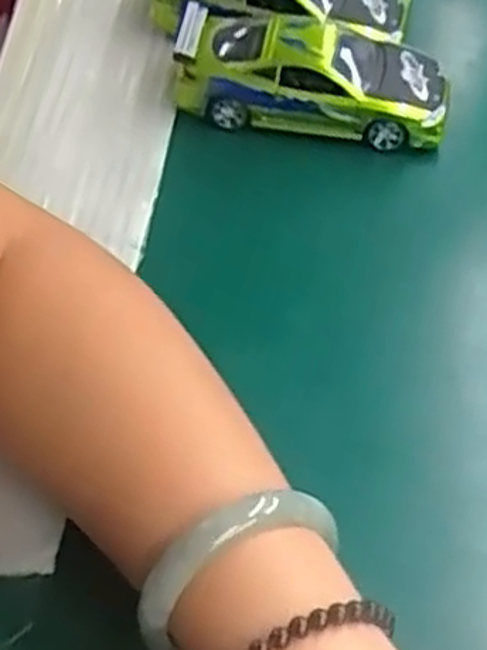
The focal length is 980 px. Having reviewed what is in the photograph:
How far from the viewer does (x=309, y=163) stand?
480 millimetres

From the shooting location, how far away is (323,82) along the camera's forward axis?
1.497ft

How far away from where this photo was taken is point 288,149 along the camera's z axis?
48.1cm

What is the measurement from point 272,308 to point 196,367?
111 mm

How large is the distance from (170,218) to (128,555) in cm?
19.5

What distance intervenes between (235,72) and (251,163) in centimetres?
4.3

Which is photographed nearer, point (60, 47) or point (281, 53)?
point (281, 53)

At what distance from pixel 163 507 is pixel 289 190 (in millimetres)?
227

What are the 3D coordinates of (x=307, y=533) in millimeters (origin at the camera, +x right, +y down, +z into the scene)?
(18, 59, 276)

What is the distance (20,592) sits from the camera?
33.3 centimetres

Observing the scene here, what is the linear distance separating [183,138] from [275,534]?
0.861 ft

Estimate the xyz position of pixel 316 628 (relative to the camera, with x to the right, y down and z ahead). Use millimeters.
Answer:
(19, 78, 249)

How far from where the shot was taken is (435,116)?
46.1cm

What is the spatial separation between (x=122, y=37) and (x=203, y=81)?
0.293 ft

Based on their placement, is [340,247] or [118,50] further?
[118,50]

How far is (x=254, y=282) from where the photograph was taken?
43.7 cm

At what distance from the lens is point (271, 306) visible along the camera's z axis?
424mm

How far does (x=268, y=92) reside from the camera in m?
0.464

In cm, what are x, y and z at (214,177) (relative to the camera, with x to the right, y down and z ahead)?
(-1.4, -6.9, 47.3)

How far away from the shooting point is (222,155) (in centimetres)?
48.0
